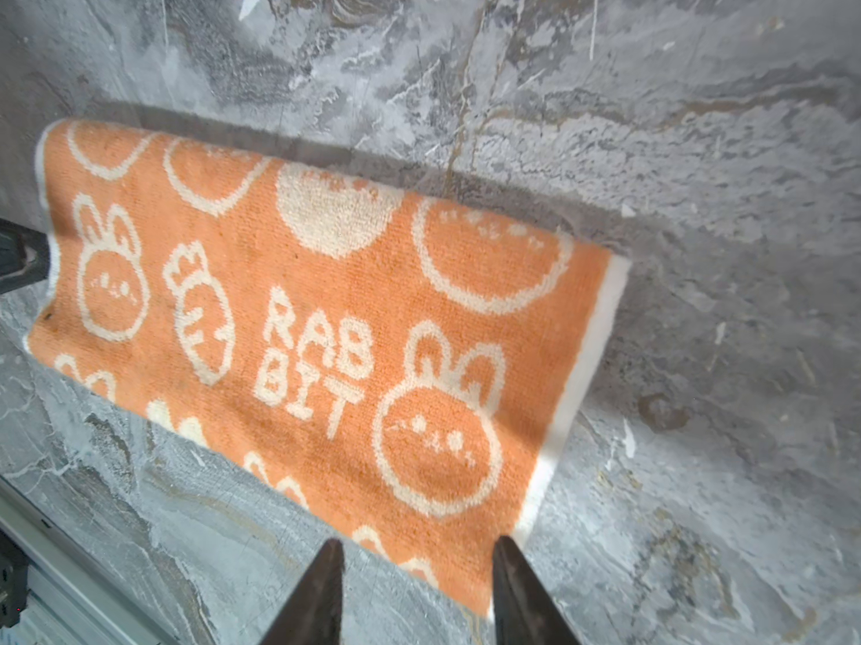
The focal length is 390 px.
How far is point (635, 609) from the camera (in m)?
0.141
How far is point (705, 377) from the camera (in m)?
0.122
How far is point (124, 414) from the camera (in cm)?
23.2
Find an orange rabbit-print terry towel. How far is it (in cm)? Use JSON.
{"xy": [364, 334], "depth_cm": 14.5}
